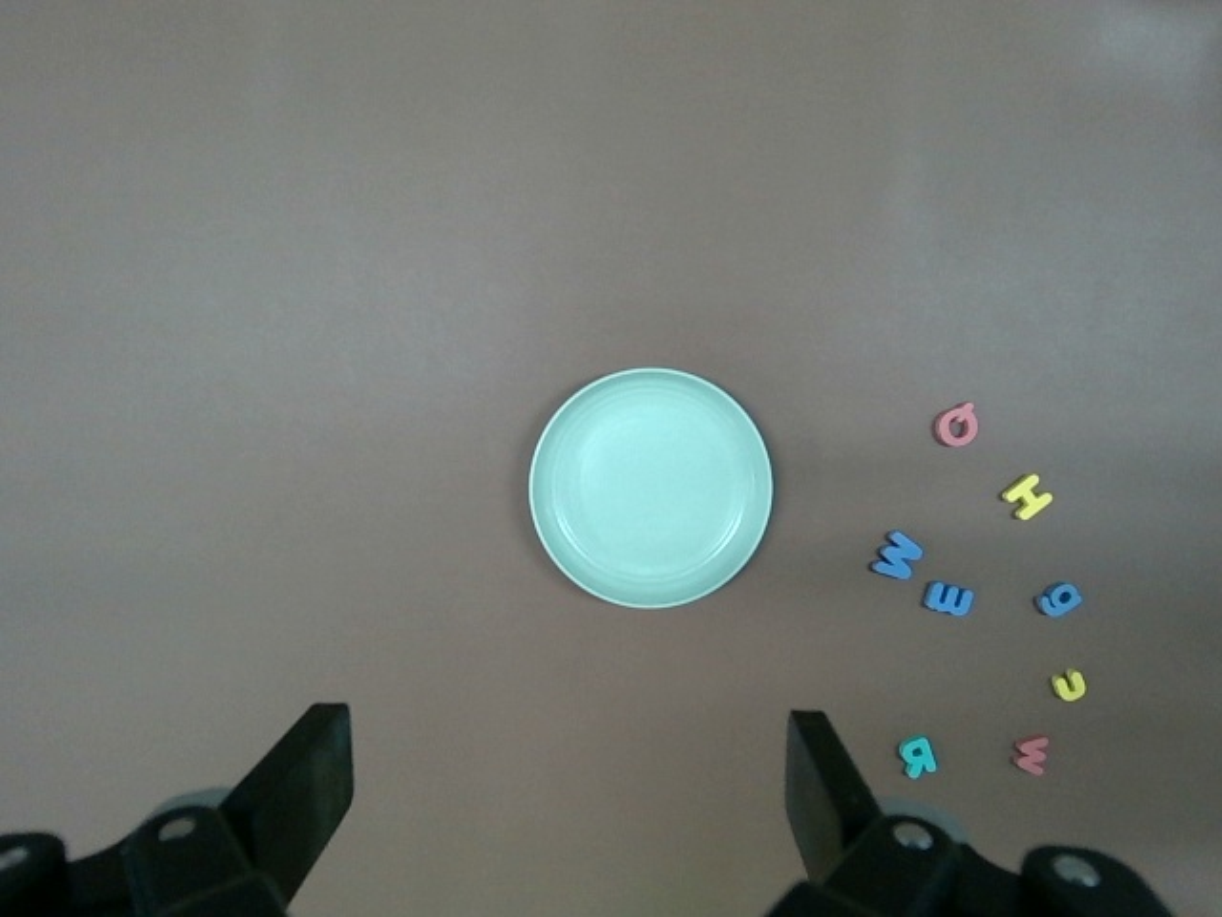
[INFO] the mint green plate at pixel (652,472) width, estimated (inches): 7.8
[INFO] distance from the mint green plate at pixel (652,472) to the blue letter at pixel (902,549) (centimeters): 22.7
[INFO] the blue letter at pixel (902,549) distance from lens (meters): 0.638
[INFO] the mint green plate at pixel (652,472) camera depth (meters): 0.624
